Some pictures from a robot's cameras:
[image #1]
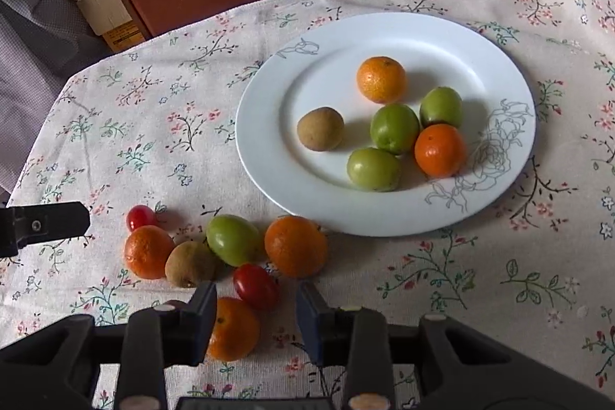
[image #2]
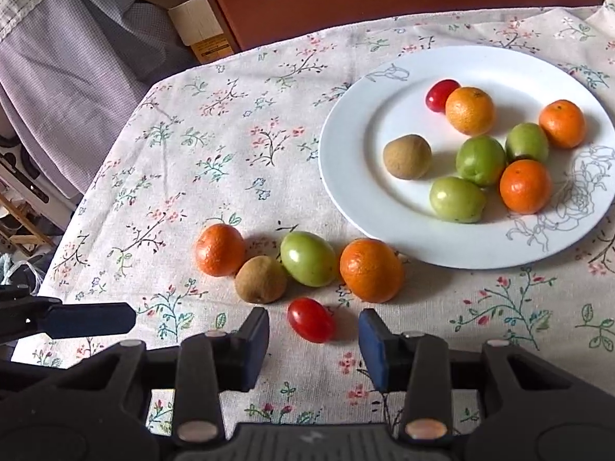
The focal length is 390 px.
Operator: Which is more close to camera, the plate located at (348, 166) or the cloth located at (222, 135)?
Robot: The plate.
